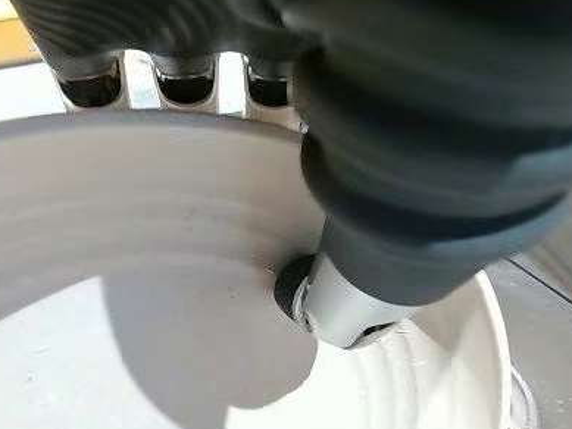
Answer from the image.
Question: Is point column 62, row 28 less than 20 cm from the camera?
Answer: yes

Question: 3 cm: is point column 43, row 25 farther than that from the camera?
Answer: yes

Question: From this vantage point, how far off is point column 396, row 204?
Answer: 5.6 cm

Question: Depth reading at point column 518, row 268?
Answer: 46.7 cm

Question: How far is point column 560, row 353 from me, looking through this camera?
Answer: 41.1 cm

